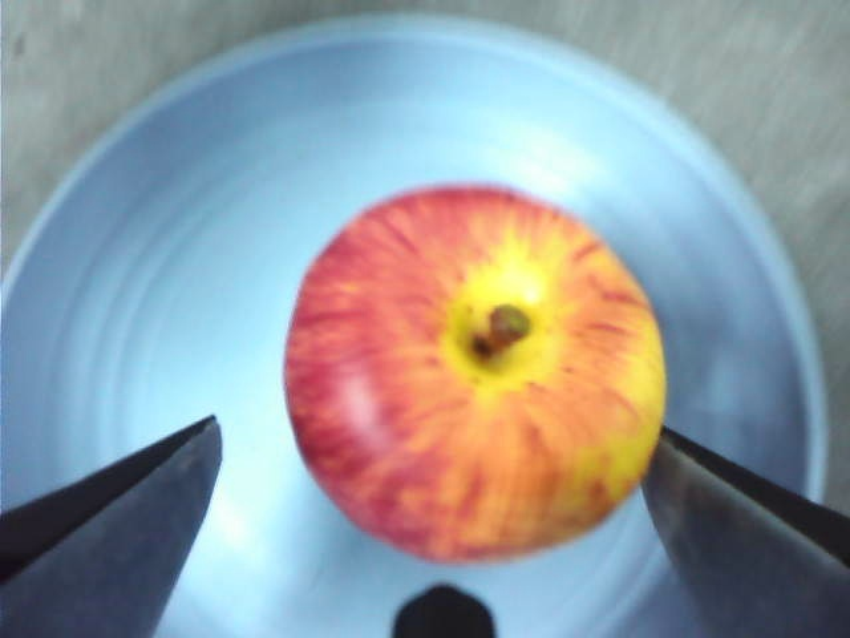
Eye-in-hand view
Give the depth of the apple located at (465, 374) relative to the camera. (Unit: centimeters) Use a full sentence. The z-distance from the camera to the apple located at (465, 374) is 9.5 cm.
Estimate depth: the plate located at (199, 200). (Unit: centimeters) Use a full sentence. From the lens, the plate located at (199, 200) is about 18.1 cm away.
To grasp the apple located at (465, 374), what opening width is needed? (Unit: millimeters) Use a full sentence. For the apple located at (465, 374), the width is 64 mm.
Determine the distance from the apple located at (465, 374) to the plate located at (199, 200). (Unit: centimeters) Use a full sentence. The distance from the apple located at (465, 374) to the plate located at (199, 200) is 12.3 cm.
